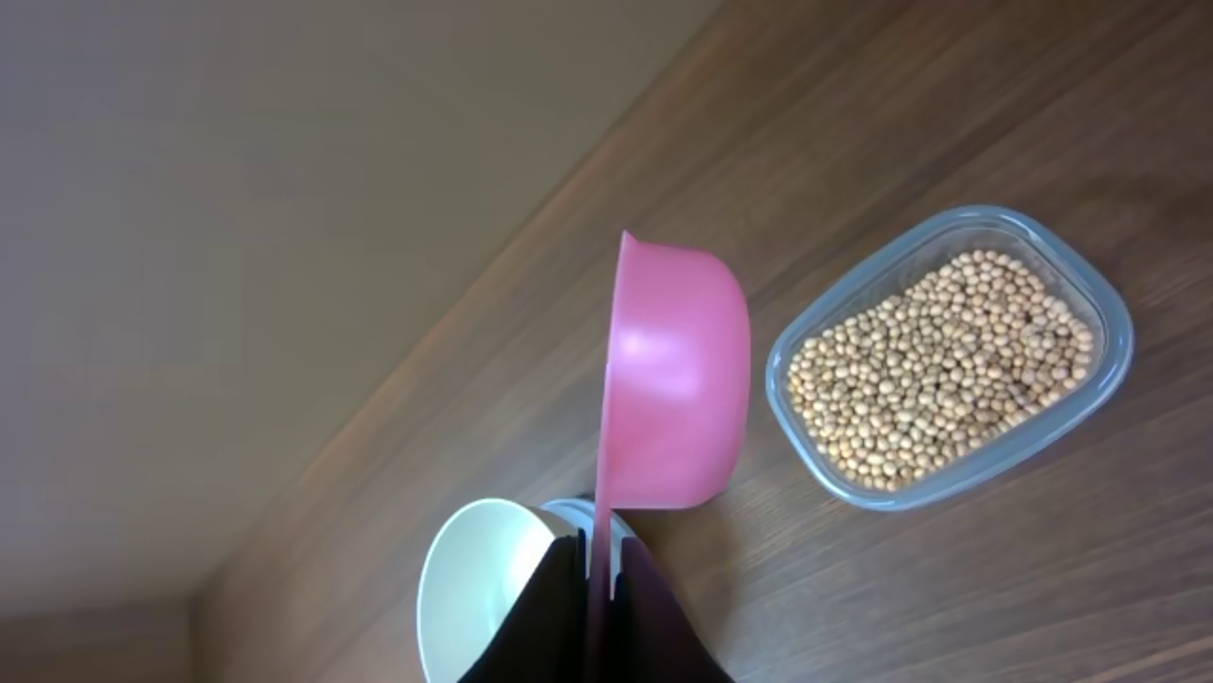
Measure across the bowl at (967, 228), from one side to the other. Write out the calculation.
Actual size ≈ 12.1 cm
Edge pixels: (878, 253), (1017, 462)
Size in pixels = √((1017 − 878)² + (462 − 253)²) = 251 px
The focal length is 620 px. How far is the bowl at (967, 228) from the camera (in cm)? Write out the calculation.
Depth = focal length × actual size / size in pixels = 620 × 12.1 / 251 = 29.9 cm
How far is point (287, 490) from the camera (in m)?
0.847
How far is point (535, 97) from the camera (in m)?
0.514
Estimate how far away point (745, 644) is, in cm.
41.3
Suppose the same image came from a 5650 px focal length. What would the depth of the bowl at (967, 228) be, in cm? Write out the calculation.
Depth = focal length × actual size / size in pixels = 5650 × 12.1 / 251 = 272.4 cm
